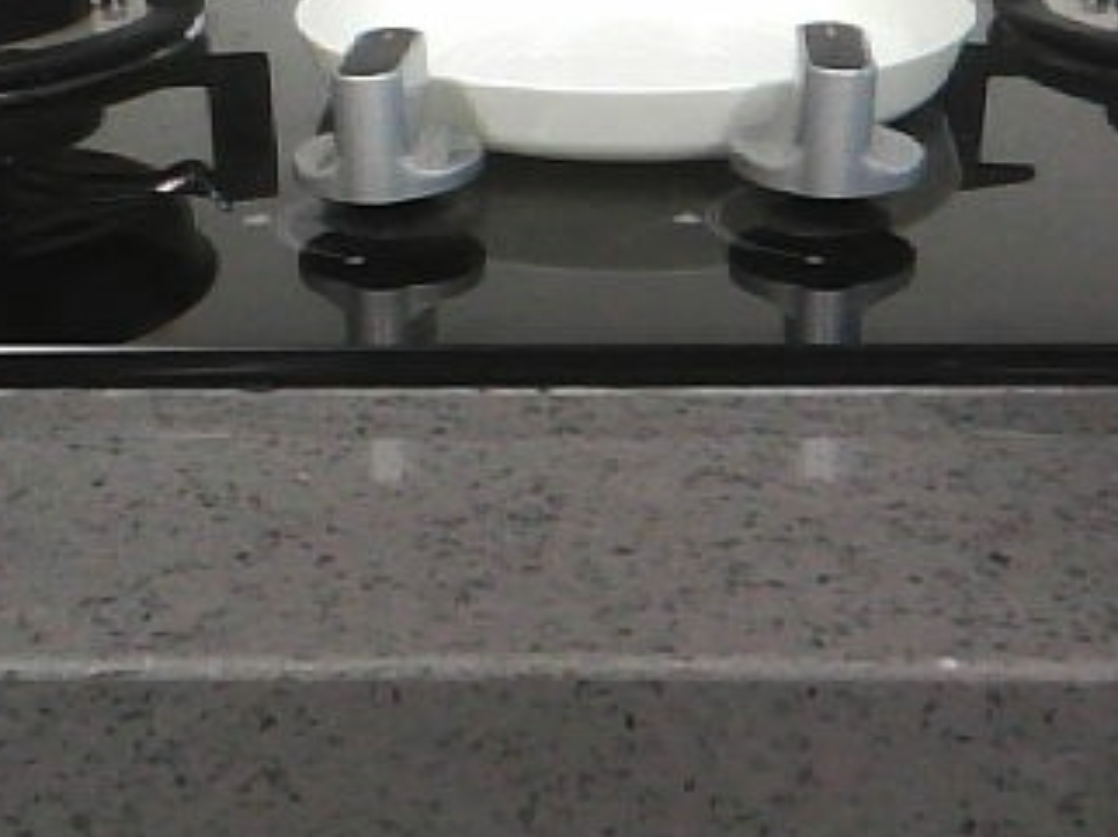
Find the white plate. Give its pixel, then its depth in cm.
(651, 64), 27.2 cm
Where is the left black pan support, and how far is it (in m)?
(147, 60), 0.492 m
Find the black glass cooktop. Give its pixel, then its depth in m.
(255, 217), 0.837 m
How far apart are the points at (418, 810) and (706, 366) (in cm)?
10.5
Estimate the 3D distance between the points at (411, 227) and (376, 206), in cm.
0.9
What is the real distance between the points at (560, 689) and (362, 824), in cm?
3.6
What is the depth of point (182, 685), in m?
0.232
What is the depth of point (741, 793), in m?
0.238
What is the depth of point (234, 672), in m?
0.232
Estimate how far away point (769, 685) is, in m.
0.231
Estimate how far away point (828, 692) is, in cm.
23.1
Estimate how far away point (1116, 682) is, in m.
0.231
